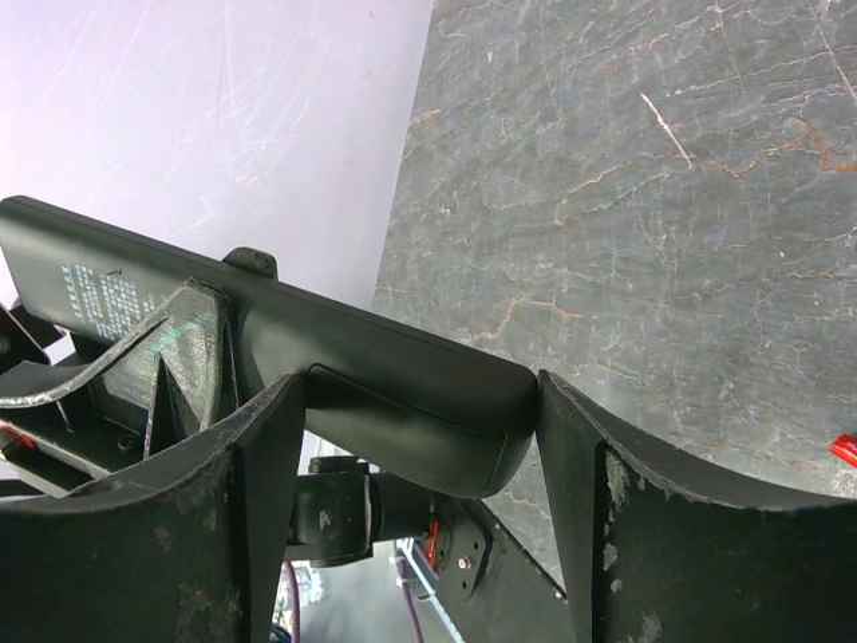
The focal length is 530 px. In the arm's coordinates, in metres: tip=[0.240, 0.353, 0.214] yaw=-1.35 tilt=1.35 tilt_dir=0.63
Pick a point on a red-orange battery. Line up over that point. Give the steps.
Red-orange battery: pixel (844, 448)
Going straight down, the gripper lands at: (418, 386)
Offset right in the image ≈ 0.023 m
Offset up in the image ≈ -0.020 m
Image right, in the arm's axes = (cos(yaw), sin(yaw)) = (cos(-1.35), sin(-1.35)) = (0.219, -0.976)
Image up, in the arm's axes = (-sin(yaw), cos(yaw)) = (0.976, 0.219)
Move = offset right × image right + offset up × image up = 0.023 × (0.219, -0.976) + (-0.020) × (0.976, 0.219) = (-0.014, -0.027) m
Goal = tip + move = (0.240, 0.353) + (-0.014, -0.027) = (0.226, 0.326) m
Distance to move = √((-0.014)² + (-0.027)²) = 0.030 m
Lined up before the move (within 0.02 m)? 0.030 ≥ 0.02, so no
